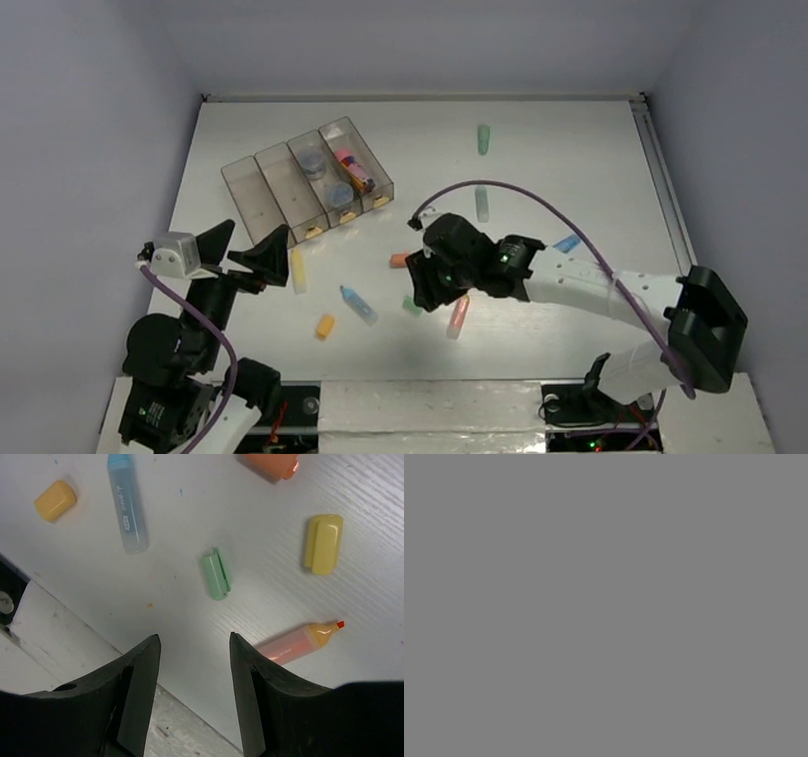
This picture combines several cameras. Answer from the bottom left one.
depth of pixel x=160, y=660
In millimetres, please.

roughly 273 mm

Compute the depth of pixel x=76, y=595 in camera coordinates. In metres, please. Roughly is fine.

roughly 0.28 m

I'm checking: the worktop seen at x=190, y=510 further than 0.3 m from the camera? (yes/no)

no

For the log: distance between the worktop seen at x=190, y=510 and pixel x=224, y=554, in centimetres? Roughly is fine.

roughly 5 cm

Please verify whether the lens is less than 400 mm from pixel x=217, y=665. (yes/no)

yes

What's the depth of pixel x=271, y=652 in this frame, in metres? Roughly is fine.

roughly 0.23 m

